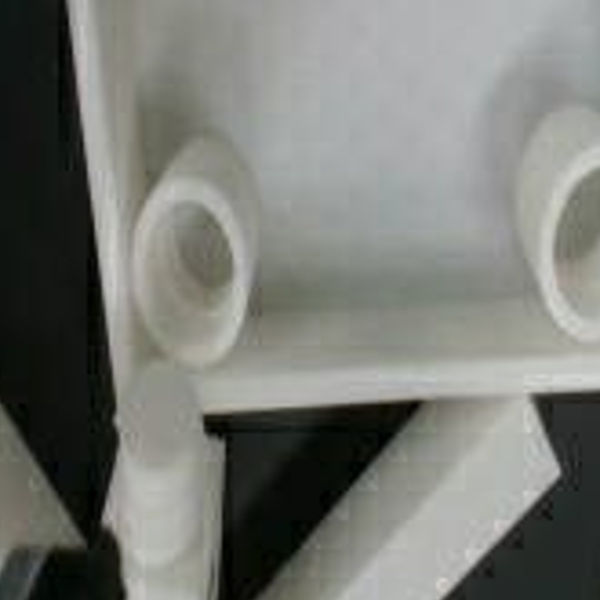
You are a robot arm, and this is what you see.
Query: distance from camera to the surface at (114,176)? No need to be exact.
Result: 16cm
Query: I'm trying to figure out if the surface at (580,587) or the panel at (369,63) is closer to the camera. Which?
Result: the panel at (369,63)
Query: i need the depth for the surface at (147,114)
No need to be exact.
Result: 18cm
